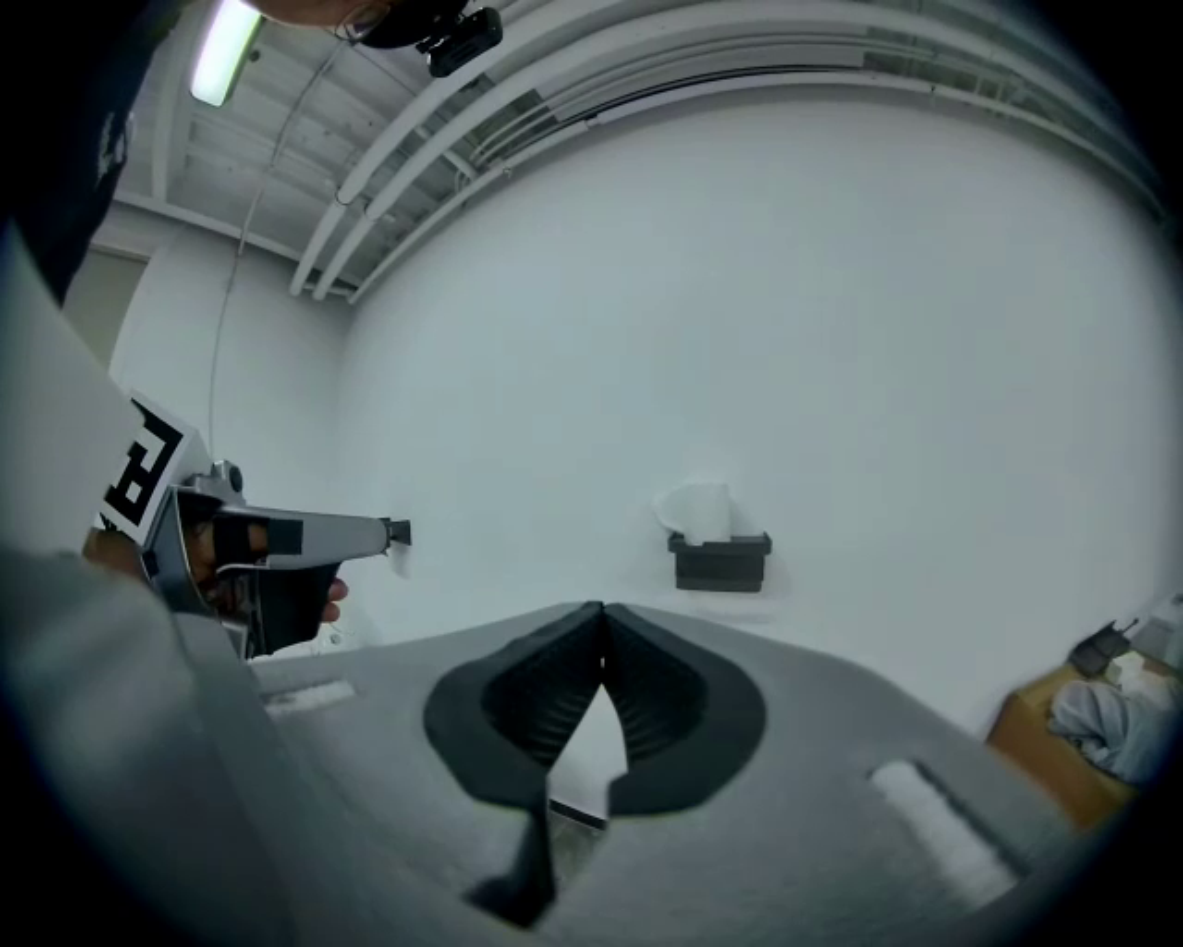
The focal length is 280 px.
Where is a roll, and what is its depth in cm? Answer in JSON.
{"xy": [699, 511], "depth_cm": 47.5}
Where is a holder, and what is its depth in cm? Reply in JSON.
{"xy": [723, 563], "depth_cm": 47.6}
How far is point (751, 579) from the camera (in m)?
0.46
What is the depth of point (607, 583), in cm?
60.4
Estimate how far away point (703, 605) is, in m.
0.51
